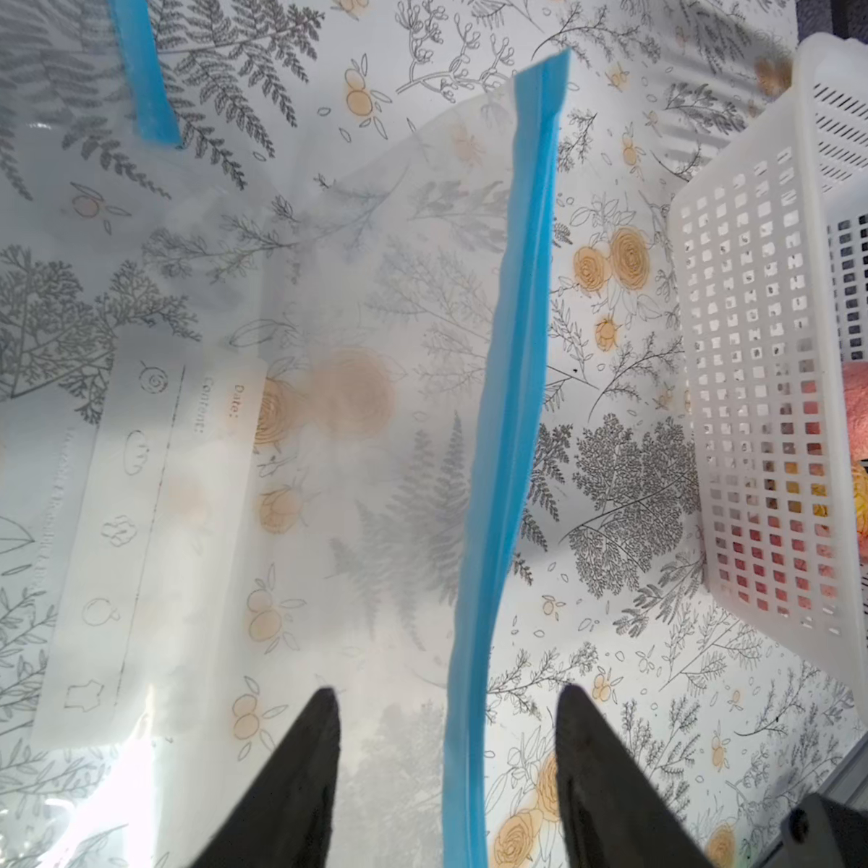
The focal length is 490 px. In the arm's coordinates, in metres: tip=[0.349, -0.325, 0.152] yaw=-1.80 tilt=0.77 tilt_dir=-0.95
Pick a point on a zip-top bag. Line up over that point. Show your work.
Zip-top bag: pixel (342, 338)
Where the gripper would land: (277, 585)
Offset right in the image ~ 0.026 m
Offset up in the image ~ 0.100 m
Image right, in the arm's axes = (cos(yaw), sin(yaw)) = (cos(-1.80), sin(-1.80)) = (-0.227, -0.974)
Image up, in the arm's axes = (-sin(yaw), cos(yaw)) = (0.974, -0.227)
Move = offset right * image right + offset up * image up = 0.026 * (-0.227, -0.974) + 0.100 * (0.974, -0.227) = (0.091, -0.048) m
Goal = tip + move = (0.349, -0.325) + (0.091, -0.048) = (0.440, -0.373) m
Distance to move = sqrt(0.091**2 + (-0.048)**2) = 0.103 m
Lined up to begin with (within 0.02 m)? 0.103 >= 0.02, so no
